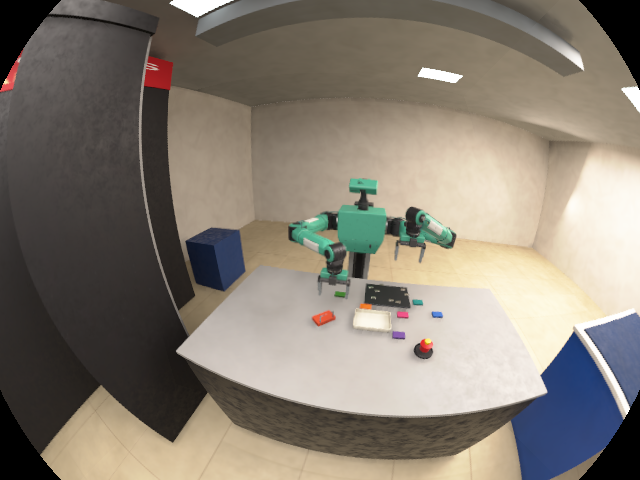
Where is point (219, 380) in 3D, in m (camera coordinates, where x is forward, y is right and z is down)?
(0.719, -0.440, 0.616)

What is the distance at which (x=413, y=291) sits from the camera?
119.2 cm

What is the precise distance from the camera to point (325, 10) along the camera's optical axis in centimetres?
86.6

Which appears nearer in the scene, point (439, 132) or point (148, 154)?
point (148, 154)

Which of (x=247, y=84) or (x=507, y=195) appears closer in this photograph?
(x=247, y=84)

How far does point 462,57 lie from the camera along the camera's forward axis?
4.849 ft

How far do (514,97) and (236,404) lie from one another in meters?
4.983

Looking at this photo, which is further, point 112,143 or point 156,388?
point 156,388

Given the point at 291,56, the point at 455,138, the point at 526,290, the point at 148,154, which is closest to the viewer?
the point at 148,154

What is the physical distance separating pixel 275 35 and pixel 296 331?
9.152 feet

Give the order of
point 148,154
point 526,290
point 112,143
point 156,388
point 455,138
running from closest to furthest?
point 112,143, point 156,388, point 148,154, point 526,290, point 455,138

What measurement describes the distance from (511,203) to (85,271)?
7043 millimetres

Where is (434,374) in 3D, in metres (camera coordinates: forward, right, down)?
(0.643, 0.455, 0.535)

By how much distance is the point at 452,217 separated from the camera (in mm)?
4565

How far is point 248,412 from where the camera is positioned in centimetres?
82.0

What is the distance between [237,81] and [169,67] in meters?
1.647

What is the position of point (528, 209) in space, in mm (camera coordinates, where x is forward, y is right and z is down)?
(3812, 5740, -840)

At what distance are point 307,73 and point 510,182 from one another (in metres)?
5.355

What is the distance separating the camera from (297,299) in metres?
1.141

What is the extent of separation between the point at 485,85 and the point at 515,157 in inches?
113.43

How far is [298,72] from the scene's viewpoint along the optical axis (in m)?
2.718

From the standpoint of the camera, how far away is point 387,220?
1374 mm

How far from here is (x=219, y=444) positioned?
0.882 m
